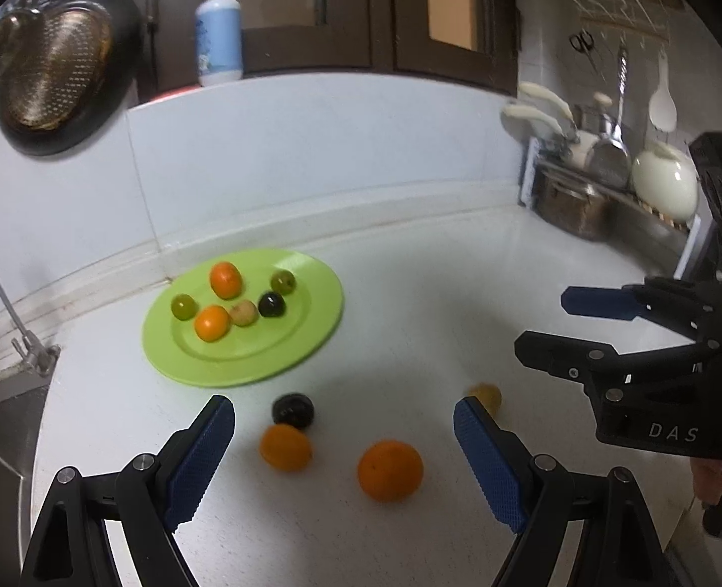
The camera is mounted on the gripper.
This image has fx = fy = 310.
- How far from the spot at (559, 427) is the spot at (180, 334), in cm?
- 36.7 centimetres
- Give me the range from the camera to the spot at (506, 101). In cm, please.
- 48.5 centimetres
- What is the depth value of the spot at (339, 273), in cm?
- 37.9 centimetres
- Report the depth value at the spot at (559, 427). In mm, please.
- 201 millimetres
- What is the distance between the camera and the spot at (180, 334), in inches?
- 10.9 inches
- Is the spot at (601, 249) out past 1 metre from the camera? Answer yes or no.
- no
